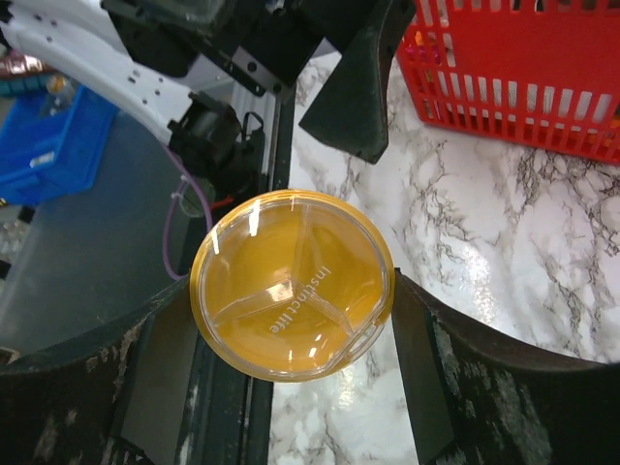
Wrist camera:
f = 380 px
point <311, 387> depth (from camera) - 40.4 cm.
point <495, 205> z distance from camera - 42.9 cm.
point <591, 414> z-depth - 4.7 cm.
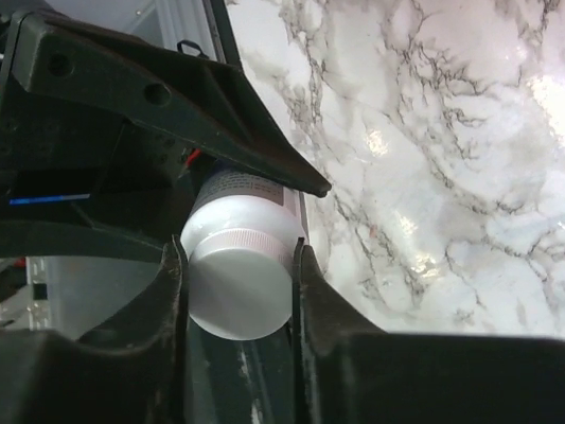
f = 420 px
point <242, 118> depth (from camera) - 18.7 cm.
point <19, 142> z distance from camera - 14.9 cm.
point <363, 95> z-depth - 41.9 cm.
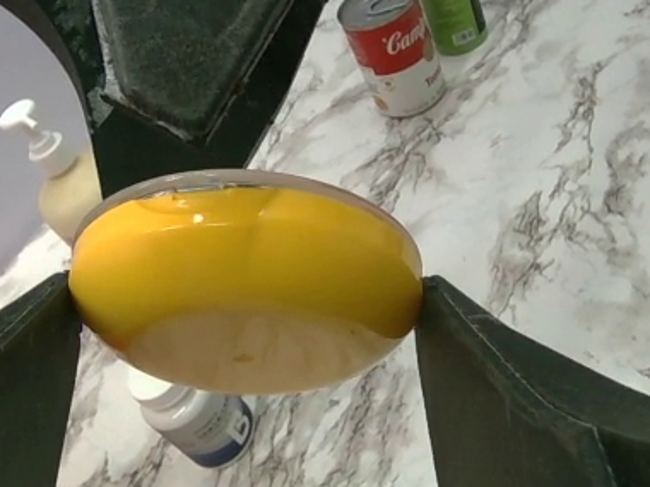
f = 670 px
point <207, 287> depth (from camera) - 11.6 cm.
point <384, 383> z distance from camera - 43.5 cm.
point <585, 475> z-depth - 6.8 cm.
